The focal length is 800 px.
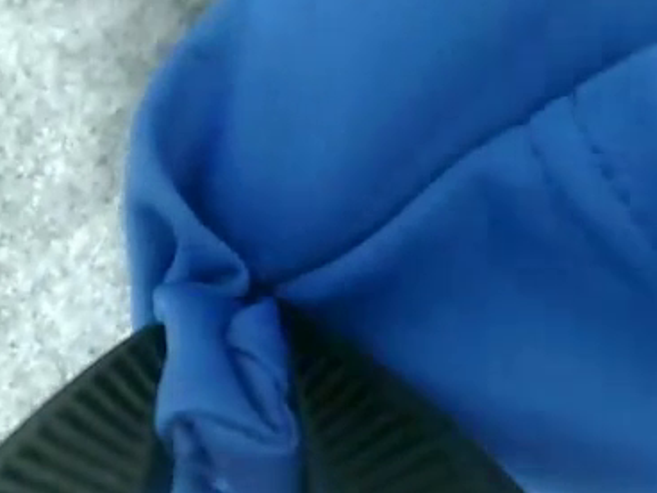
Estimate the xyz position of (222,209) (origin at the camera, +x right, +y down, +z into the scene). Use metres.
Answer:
(-0.015, -0.005, 0.112)

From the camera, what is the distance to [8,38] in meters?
0.106

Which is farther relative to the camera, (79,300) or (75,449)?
(79,300)

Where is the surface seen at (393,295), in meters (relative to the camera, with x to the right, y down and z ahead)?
(0.009, 0.007, 0.117)

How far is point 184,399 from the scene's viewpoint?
10.1 centimetres

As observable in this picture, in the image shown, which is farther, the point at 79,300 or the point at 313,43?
the point at 79,300

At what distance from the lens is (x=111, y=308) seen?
12.5cm

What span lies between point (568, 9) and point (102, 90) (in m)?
0.063

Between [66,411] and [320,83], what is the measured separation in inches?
2.06

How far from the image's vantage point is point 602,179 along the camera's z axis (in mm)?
106

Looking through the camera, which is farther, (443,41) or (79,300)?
(79,300)

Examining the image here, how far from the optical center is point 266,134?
0.107m

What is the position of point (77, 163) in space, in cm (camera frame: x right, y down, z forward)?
(-3.6, -1.2, 11.5)

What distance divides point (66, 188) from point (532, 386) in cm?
7.3

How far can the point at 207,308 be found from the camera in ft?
0.368

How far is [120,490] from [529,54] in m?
0.071

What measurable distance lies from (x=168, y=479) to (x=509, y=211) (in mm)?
56

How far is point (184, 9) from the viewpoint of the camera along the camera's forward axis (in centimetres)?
10.6

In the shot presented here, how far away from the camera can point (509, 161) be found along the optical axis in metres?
0.108

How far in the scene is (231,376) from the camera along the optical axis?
0.349ft

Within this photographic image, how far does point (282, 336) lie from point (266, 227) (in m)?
0.016
